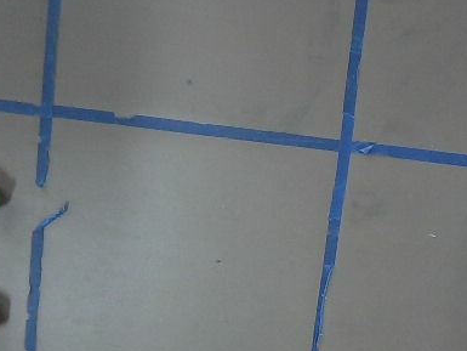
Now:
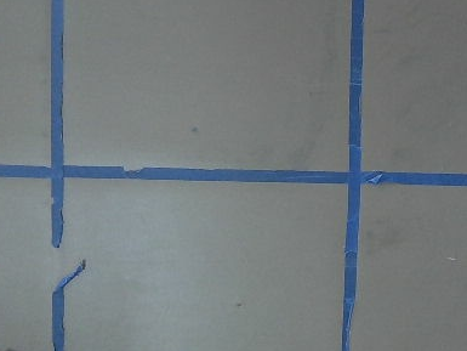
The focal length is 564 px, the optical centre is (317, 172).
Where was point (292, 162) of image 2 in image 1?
[285, 124]
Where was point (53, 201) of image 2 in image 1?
[40, 139]
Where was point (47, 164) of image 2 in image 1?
[37, 102]
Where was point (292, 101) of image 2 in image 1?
[291, 63]
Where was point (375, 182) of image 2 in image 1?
[365, 153]
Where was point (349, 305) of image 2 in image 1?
[328, 271]
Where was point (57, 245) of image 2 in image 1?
[41, 185]
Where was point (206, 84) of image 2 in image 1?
[205, 37]
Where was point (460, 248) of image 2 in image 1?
[441, 225]
